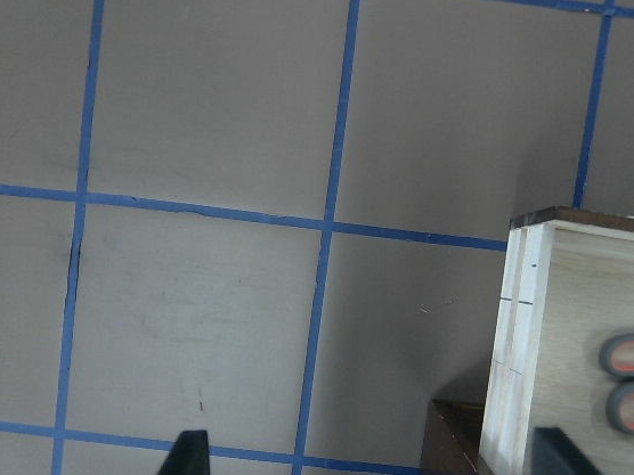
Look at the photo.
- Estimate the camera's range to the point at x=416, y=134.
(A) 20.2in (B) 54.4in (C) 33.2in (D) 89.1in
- A
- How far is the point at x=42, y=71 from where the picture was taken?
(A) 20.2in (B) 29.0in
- A
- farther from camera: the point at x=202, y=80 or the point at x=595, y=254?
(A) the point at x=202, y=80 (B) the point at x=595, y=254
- A
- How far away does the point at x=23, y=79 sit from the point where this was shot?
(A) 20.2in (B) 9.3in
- A
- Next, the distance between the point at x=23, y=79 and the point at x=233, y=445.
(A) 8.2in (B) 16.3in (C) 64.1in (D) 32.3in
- B
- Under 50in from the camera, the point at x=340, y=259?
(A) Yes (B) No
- A
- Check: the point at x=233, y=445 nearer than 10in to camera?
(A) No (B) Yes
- A
